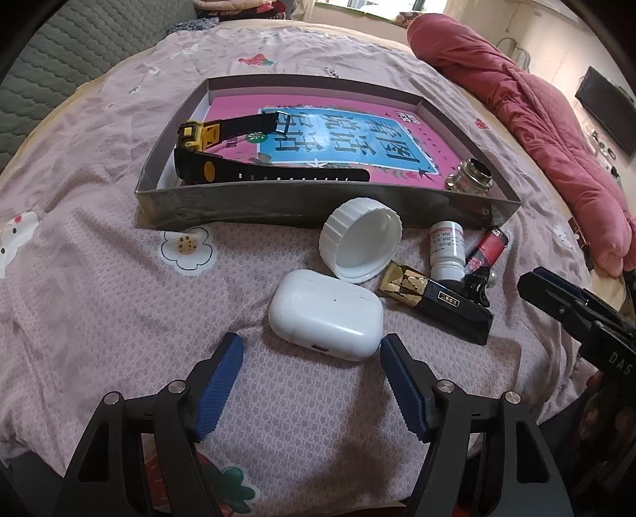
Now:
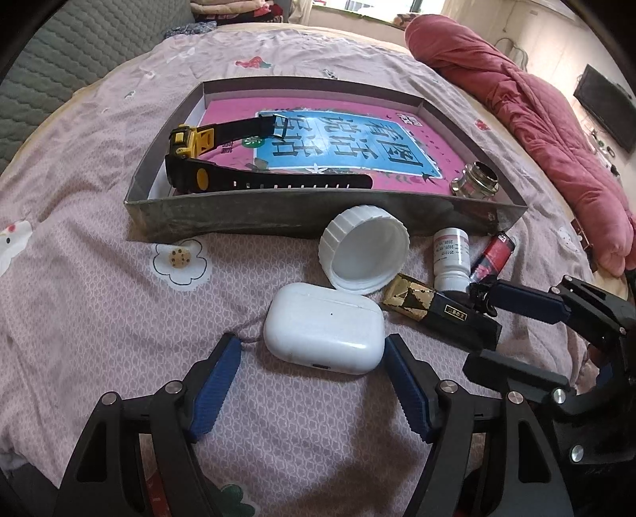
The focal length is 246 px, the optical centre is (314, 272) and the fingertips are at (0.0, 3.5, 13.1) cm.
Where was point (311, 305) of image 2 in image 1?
[313, 292]
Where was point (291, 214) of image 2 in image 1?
[293, 205]
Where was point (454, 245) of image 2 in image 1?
[451, 238]
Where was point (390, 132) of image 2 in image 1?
[389, 129]
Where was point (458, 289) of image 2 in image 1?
[454, 278]
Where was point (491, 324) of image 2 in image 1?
[484, 314]
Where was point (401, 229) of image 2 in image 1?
[396, 219]
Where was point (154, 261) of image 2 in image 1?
[162, 248]
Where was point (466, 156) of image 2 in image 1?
[463, 154]
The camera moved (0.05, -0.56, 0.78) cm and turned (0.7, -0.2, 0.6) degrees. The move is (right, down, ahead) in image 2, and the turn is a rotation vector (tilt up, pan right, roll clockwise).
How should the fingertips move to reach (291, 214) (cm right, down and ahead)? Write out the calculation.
Match in image 1: (293, 205)
Lens distortion: small
Corrected for the turn = (293, 205) rotated by (-0.7, 0.2, -0.6) degrees = (293, 208)
Disparity in y = 208 - 214 = -6 px, too small to triangulate
Depth ≈ 12.7 cm
Right of the camera = (x - centre x) * depth / focal length = (291 - 314) * 12.7 / 246 = -1.2 cm
Down from the camera = (y - centre y) * depth / focal length = (214 - 272) * 12.7 / 246 = -3.0 cm
From the fingertips = (right, down, depth) - fingertips = (-1.2, -3.0, 12.7) - (0.0, 3.5, 13.1) = (-1.2, -6.5, -0.4) cm
Is that point where the fingertips would close? no
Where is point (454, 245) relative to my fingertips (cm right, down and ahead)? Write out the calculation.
Match in image 1: (451, 238)
Lens distortion: too large to triangulate
Depth ≈ 14.3 cm
Right of the camera ≈ 9.3 cm
Down from the camera ≈ -1.8 cm
From the fingertips = (right, down, depth) - fingertips = (9.3, -1.8, 14.3) - (0.0, 3.5, 13.1) = (9.3, -5.3, 1.2) cm
Is that point where the fingertips would close? no
